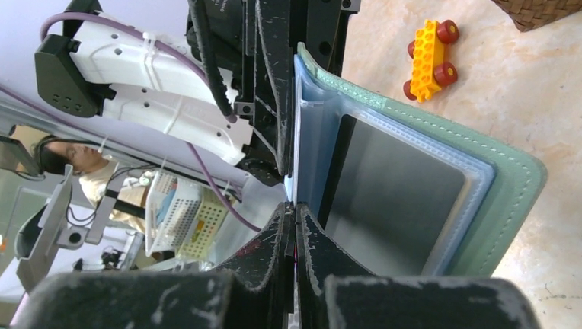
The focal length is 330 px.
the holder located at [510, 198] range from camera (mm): 98
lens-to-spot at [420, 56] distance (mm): 403
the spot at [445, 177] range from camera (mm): 110
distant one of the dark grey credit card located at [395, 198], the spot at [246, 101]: spot at [246, 101]
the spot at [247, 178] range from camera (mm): 917
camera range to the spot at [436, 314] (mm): 31
